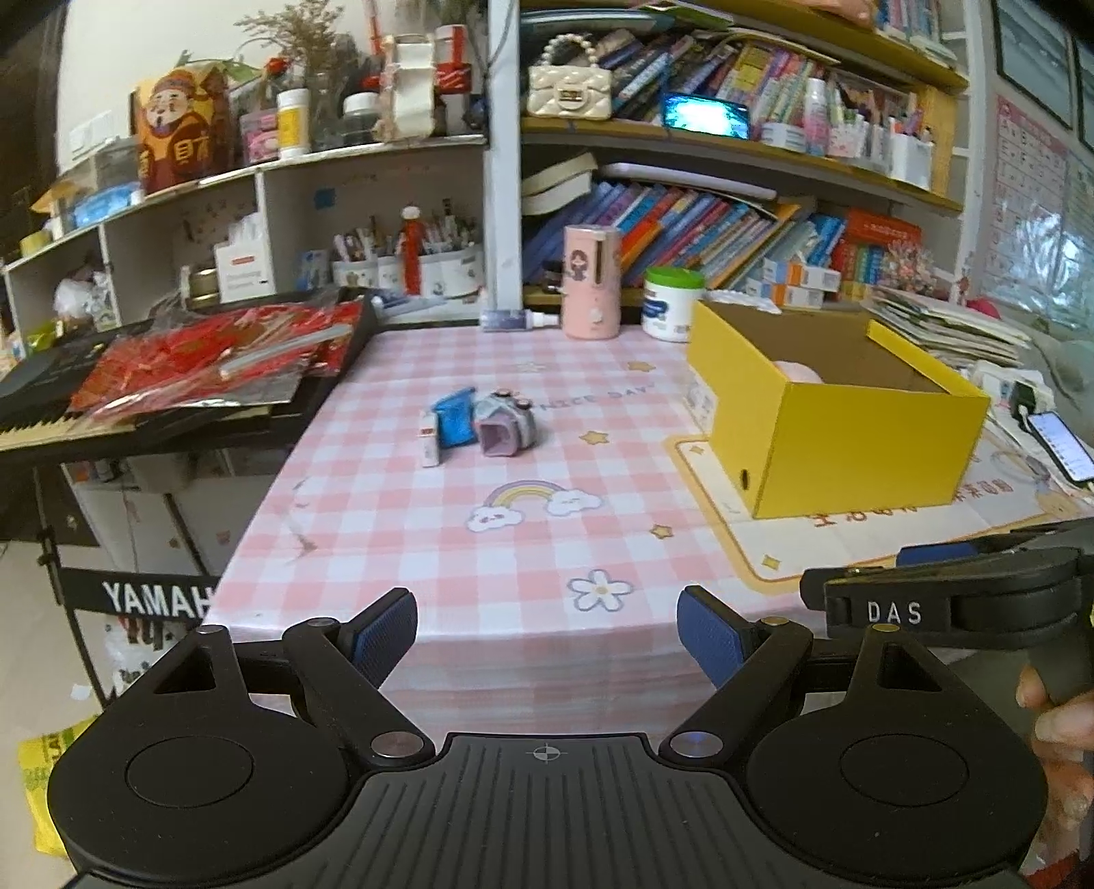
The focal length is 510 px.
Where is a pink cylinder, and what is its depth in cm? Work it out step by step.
Pixel: (592, 281)
Endpoints: (562, 282), (621, 284)
Apparent size = √((621 - 562)² + (284 - 282)²) = 59 px
Real size ≈ 8.6 cm
Distance from the camera = focal length · real size / apparent size = 510 · 8.6 / 59 = 74.3 cm
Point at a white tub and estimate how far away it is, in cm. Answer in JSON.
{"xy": [674, 305], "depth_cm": 71.5}
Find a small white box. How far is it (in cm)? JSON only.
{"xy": [429, 445], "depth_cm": 43.9}
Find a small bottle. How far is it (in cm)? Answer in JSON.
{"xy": [517, 319], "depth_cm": 76.0}
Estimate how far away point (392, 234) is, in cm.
94.9
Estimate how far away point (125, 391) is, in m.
0.50
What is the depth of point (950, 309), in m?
0.67
